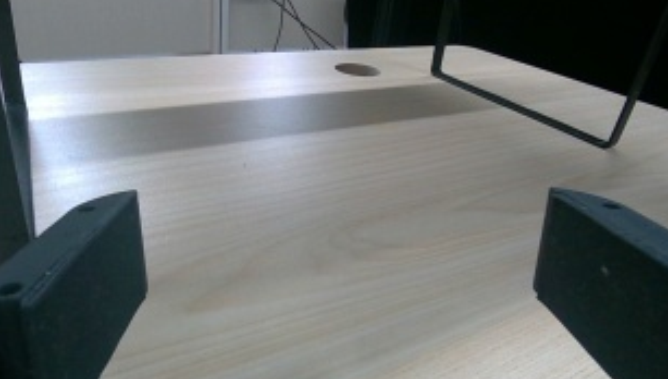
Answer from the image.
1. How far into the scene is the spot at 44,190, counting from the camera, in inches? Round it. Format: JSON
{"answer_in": 10}
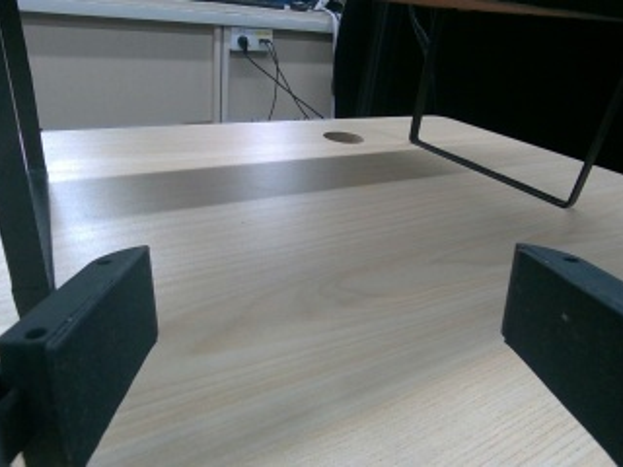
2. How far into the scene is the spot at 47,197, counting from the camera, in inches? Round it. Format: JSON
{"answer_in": 12}
